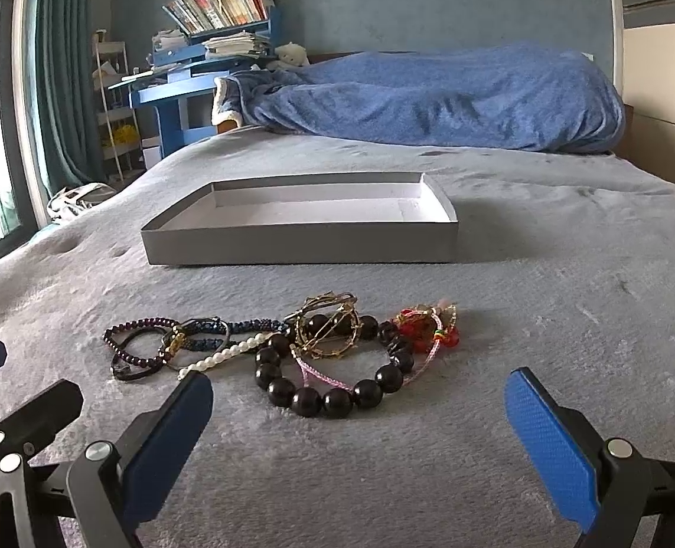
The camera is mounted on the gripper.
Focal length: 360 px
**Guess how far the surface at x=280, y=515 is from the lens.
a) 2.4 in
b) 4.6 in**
b

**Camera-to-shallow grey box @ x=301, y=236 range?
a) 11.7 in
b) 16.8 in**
a

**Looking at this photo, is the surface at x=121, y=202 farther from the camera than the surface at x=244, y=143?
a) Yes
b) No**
b

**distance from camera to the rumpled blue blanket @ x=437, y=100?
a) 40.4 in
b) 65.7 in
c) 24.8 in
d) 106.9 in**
a

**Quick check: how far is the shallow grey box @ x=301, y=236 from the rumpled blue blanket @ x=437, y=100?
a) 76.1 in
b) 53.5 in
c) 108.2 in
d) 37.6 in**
d

